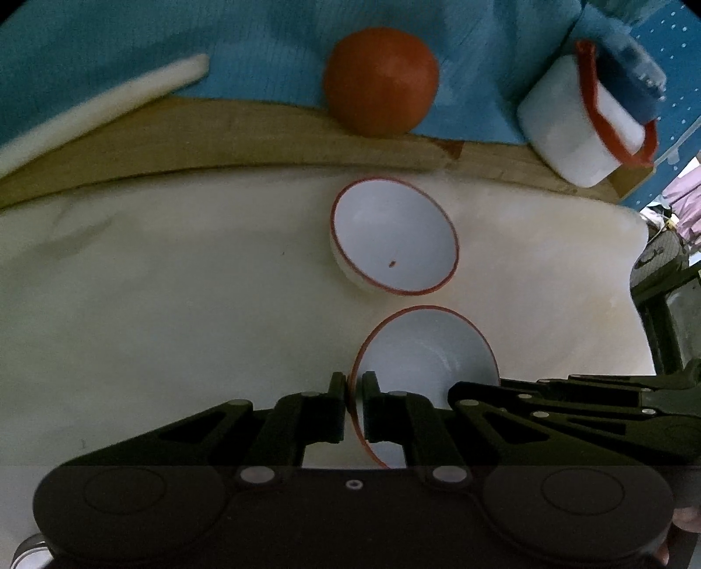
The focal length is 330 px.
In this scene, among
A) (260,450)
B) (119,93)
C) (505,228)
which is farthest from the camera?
(505,228)

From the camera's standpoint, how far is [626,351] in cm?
29.5

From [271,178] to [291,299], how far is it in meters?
0.098

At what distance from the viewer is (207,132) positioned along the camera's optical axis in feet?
0.552

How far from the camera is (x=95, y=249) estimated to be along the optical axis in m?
0.178

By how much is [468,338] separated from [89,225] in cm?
27.7

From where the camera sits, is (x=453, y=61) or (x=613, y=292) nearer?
(x=453, y=61)

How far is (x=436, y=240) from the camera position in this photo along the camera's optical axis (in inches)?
9.42

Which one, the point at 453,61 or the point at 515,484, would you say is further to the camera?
the point at 453,61

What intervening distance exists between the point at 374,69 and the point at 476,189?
0.167m

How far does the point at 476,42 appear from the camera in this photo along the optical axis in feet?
0.607

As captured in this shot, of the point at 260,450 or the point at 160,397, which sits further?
the point at 160,397

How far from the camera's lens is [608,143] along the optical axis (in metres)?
0.185

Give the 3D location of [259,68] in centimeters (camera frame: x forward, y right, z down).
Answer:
(18.4, -6.8, -17.0)

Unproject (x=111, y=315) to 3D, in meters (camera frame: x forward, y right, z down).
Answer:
(0.170, -0.158, 0.008)

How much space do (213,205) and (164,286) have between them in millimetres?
68

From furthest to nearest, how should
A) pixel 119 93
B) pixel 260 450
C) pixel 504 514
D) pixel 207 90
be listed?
pixel 207 90 > pixel 119 93 > pixel 260 450 > pixel 504 514

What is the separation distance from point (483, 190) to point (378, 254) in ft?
0.446

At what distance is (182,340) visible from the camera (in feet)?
0.593

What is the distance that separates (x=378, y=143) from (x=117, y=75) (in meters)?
0.197

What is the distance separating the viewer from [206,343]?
0.606ft

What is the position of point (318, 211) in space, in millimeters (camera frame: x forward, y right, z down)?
(235, -26, -69)

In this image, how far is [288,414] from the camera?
0.090m
